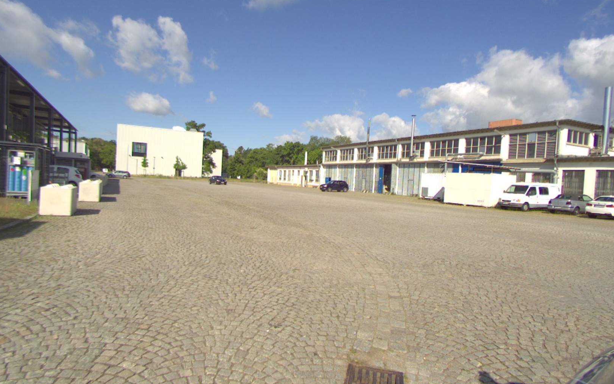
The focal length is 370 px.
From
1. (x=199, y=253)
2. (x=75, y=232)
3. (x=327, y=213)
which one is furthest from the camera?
(x=327, y=213)

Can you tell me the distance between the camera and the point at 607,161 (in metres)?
30.0

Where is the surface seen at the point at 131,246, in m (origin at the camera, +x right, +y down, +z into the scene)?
(-3.35, 0.99, 6.93)

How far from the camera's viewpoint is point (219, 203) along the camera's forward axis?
2044cm

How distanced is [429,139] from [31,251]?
148 feet

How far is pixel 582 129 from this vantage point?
3396 cm

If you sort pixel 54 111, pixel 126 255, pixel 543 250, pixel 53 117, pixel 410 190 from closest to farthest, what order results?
1. pixel 126 255
2. pixel 543 250
3. pixel 54 111
4. pixel 53 117
5. pixel 410 190

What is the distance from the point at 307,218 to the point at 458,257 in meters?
7.58

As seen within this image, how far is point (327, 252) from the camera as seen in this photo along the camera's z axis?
26.1ft

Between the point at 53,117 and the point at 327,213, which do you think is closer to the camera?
the point at 327,213

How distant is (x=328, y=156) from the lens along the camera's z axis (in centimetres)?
6881

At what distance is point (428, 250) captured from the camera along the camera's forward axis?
8.48 meters

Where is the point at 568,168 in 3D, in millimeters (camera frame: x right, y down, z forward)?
(21515, -1859, 32474)

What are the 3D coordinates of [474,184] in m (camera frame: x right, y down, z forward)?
(13.67, -0.60, 31.73)

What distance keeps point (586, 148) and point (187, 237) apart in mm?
37511

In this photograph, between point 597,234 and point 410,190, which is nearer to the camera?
point 597,234

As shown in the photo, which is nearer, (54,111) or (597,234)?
(597,234)

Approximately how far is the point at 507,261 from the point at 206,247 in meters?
5.82

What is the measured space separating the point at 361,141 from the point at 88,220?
50348 millimetres

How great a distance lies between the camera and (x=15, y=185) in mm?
14834

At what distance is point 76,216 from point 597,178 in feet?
116

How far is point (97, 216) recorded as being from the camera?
428 inches

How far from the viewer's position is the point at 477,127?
39752 millimetres
